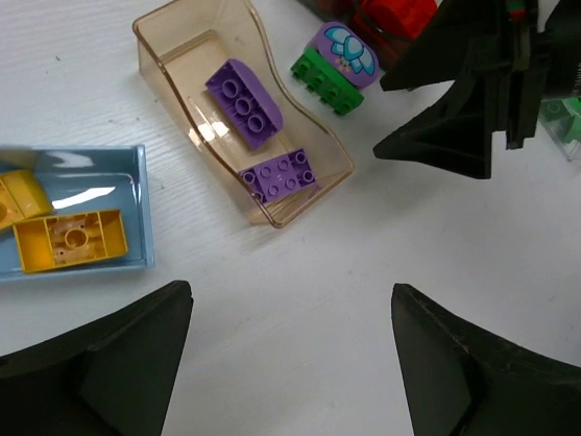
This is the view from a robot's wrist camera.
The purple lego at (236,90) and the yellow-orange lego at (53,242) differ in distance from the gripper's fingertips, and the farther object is the purple lego.
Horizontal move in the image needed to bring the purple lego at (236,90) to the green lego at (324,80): right.
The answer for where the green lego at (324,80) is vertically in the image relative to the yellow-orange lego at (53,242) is up.
